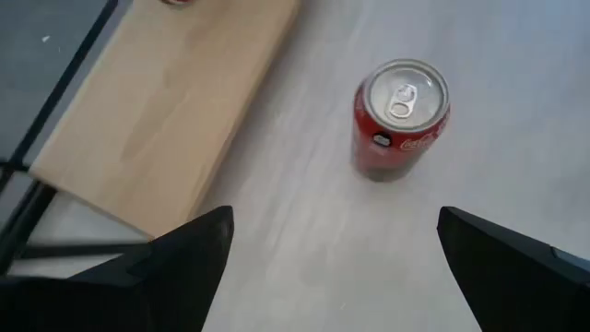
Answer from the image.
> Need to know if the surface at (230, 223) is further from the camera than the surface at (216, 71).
No
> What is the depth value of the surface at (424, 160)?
300 millimeters from the camera.
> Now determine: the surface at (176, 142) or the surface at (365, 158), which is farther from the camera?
I think the surface at (176, 142).
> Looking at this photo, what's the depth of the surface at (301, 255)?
I'd estimate 294 millimeters.
